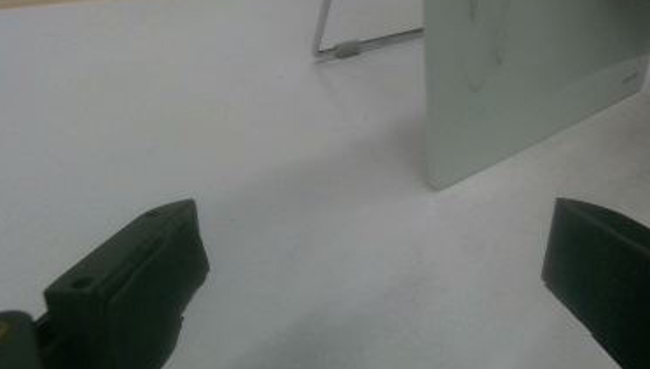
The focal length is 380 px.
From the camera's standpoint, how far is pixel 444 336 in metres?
0.140

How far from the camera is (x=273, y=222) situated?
0.175m

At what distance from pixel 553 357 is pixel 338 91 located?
0.619 ft

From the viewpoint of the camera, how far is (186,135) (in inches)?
8.46

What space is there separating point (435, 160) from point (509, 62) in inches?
2.49

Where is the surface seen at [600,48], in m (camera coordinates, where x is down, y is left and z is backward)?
(-0.084, -0.169, -0.227)

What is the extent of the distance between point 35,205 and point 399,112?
0.651ft

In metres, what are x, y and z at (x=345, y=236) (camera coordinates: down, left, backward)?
(0.024, -0.009, -0.170)

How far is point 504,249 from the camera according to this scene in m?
0.169

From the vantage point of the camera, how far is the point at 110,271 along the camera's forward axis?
6.3cm

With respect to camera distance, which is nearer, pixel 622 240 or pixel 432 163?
pixel 622 240

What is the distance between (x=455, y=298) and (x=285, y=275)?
0.069 m

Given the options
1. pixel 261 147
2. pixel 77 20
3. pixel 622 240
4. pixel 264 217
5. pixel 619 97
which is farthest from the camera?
pixel 77 20

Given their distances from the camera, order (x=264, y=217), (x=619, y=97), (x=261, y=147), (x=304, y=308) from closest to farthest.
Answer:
(x=304, y=308)
(x=264, y=217)
(x=261, y=147)
(x=619, y=97)

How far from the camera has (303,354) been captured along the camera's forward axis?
5.25 inches

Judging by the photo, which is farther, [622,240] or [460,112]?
[460,112]

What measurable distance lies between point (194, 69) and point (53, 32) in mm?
123

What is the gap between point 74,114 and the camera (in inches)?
8.80

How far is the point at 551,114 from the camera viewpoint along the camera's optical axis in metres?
0.223

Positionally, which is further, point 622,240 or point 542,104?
point 542,104

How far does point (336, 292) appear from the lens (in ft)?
0.495

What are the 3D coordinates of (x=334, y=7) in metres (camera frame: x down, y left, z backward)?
(-0.164, -0.009, -0.354)

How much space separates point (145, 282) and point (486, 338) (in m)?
0.124
